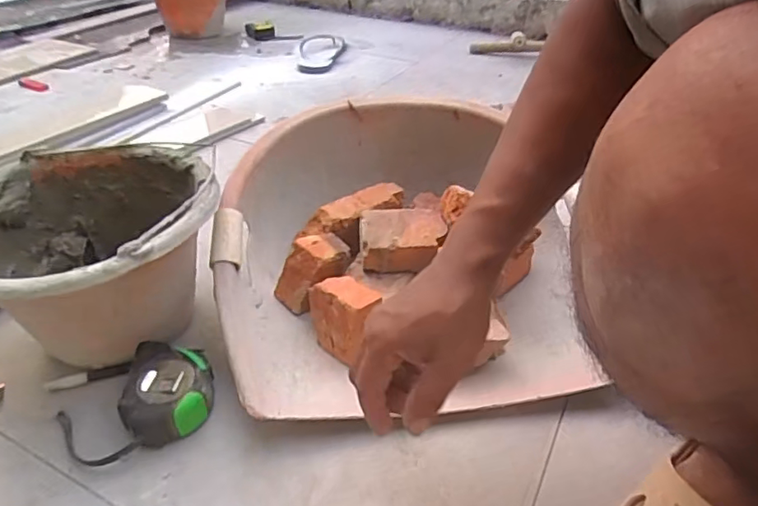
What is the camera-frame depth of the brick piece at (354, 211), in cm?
69.9
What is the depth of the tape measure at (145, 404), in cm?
52.3
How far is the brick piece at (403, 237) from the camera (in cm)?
65.8
